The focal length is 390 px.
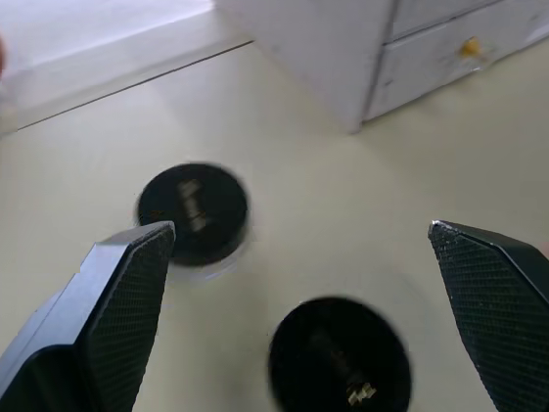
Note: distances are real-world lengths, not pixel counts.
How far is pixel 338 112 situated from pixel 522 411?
0.20 m

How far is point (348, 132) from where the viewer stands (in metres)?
0.24

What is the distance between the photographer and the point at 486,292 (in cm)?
7.9

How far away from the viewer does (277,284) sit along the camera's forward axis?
180mm

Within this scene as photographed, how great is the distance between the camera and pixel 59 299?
63 mm

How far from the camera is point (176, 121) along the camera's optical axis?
24.5cm

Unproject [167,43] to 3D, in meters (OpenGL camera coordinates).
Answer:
(-0.083, 0.126, -0.293)

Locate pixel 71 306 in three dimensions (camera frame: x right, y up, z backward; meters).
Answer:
(-0.033, -0.016, -0.061)

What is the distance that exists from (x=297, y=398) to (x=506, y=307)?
83mm

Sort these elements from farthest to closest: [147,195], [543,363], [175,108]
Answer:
1. [175,108]
2. [147,195]
3. [543,363]

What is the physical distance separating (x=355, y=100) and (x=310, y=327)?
132 mm

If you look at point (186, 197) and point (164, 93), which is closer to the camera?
point (186, 197)

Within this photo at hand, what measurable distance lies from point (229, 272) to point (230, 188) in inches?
1.57

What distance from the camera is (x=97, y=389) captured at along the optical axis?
2.40 inches

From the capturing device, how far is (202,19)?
312mm

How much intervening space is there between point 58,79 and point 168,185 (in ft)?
0.51

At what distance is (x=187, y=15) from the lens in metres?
0.32

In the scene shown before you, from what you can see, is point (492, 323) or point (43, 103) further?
point (43, 103)

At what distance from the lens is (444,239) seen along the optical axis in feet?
0.32

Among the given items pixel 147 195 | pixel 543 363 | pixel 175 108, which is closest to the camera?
pixel 543 363

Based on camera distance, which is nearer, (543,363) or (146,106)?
(543,363)

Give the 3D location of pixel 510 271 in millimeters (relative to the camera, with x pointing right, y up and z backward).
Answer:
(44, -12, -72)

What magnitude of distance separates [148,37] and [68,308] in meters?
0.29
